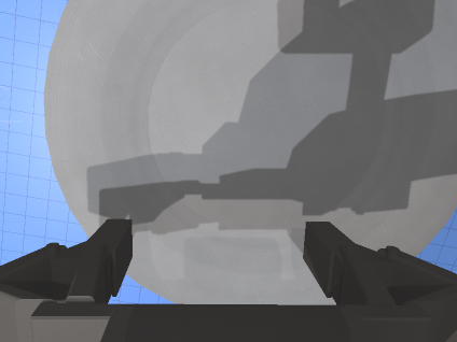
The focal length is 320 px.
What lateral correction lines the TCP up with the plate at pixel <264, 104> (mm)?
26 millimeters right
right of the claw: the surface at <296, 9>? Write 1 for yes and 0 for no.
1
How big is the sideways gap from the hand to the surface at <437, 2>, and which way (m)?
0.10 meters right
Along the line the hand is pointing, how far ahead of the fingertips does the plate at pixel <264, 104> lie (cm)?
3 centimeters
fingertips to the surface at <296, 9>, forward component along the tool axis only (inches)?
1 inch
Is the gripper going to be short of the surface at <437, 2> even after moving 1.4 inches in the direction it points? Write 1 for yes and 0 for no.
0
